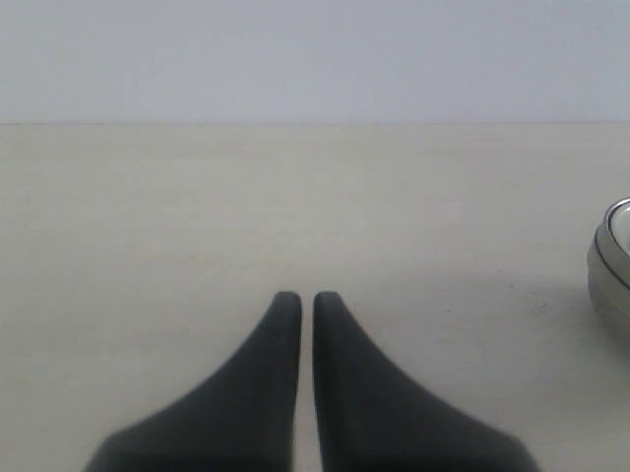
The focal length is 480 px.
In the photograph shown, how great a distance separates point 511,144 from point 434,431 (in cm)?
63.4

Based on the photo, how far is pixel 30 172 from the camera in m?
0.554

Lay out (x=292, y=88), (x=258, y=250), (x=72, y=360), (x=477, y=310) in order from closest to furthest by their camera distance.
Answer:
1. (x=72, y=360)
2. (x=477, y=310)
3. (x=258, y=250)
4. (x=292, y=88)

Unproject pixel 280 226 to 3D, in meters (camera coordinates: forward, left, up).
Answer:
(0.473, 0.032, -0.012)

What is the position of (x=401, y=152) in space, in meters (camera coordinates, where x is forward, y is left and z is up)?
(0.609, -0.111, 0.077)

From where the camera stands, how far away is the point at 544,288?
15.93 inches

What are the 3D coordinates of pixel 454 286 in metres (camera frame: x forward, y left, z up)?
(0.406, -0.118, -0.060)

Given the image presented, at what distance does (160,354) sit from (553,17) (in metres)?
0.591

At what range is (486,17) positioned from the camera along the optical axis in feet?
1.980

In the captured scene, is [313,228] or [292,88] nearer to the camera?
[313,228]

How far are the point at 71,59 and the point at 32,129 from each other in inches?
4.42

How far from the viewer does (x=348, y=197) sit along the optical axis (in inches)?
20.50

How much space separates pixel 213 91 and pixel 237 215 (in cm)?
23.8

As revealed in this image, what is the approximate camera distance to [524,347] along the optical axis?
13.89 inches

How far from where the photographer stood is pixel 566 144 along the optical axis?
63.5 centimetres

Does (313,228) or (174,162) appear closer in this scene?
(313,228)

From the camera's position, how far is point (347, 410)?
0.216ft

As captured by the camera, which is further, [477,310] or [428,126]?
[428,126]

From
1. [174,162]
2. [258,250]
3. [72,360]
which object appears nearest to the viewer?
[72,360]

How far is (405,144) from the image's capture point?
63.0 cm

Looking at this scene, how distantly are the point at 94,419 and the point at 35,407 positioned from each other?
0.040m

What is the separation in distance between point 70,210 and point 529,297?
1.429 ft

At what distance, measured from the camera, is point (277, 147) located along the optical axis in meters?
0.621
